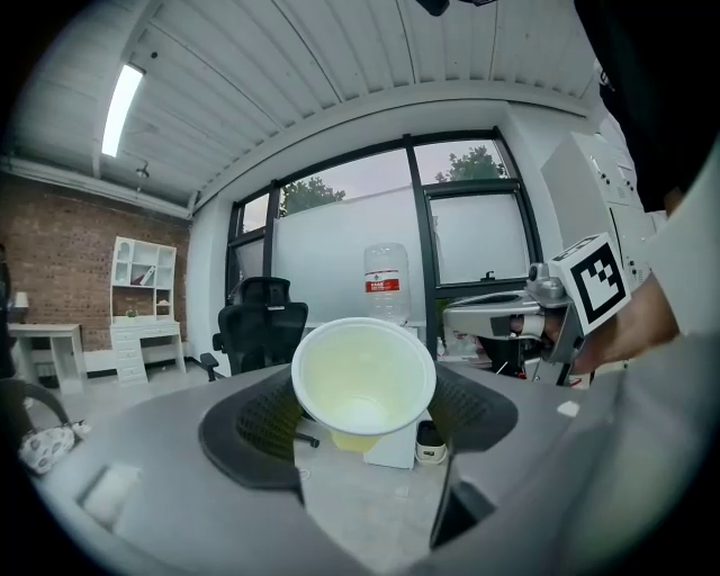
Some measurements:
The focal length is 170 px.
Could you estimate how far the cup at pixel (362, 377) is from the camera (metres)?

Around 0.10 meters

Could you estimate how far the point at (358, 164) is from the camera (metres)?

Around 1.56 meters

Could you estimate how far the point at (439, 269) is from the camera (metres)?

Around 1.25 meters

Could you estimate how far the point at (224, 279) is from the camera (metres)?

Around 2.05 meters

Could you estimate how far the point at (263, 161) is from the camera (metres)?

Around 1.57 meters

